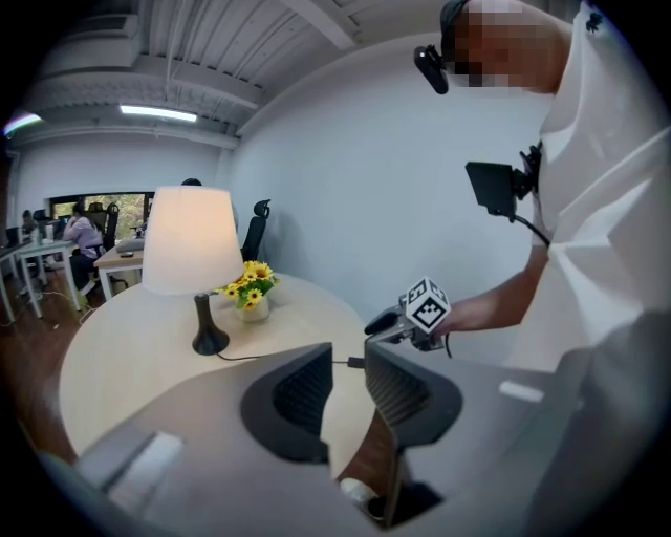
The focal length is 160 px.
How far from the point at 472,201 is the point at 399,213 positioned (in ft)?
1.187

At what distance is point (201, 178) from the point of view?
8.236ft

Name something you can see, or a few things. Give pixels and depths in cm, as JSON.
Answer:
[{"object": "lamp", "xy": [193, 252], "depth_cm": 20.0}]

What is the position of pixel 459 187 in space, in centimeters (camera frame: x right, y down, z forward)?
(57.4, -37.6, 59.0)

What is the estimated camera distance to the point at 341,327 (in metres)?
0.523

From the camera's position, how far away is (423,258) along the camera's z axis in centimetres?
74.0

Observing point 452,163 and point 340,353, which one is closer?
point 340,353

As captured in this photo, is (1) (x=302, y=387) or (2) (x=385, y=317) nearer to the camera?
(1) (x=302, y=387)

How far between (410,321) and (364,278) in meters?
0.653

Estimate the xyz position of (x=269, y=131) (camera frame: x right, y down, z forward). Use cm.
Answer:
(-88.8, -177.4, 160.0)

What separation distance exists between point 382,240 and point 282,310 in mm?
631

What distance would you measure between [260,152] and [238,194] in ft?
2.620

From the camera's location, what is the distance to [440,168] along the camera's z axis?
2.053 ft

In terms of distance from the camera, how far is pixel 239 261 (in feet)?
0.959

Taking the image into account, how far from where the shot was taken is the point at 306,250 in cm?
126.0

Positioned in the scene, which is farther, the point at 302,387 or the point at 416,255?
the point at 416,255

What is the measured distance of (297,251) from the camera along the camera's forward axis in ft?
4.381

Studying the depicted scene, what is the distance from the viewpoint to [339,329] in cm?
51.3
